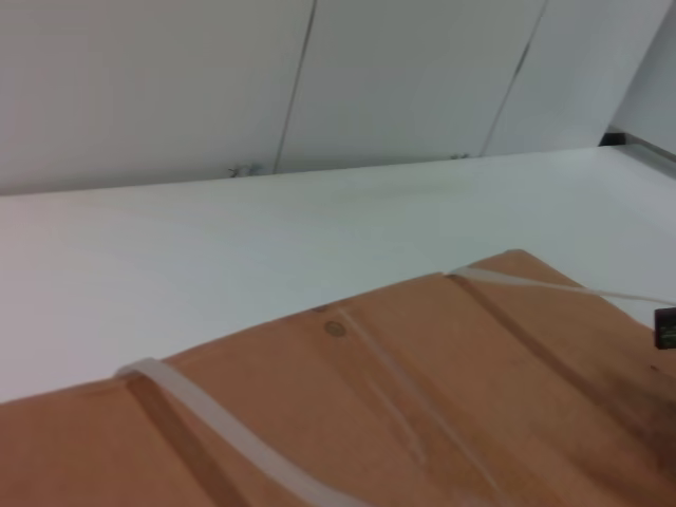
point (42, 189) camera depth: 53 centimetres
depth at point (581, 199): 82 centimetres
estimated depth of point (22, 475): 30 centimetres
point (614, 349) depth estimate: 52 centimetres
